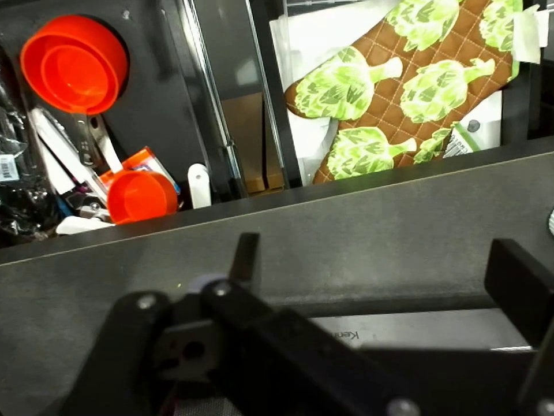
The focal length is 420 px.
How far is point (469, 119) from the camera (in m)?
0.50
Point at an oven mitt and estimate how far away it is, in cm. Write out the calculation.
Location: (403, 82)
Edge pixels: (370, 29), (449, 132)
Size in pixels = sqrt((449 - 370)^2 + (132 - 29)^2) = 130 px
Real size ≈ 14.3 cm
Depth = focal length * real size / size in pixels = 420 * 14.3 / 130 = 46.2 cm
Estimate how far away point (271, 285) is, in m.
0.45
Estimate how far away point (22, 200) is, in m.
0.49
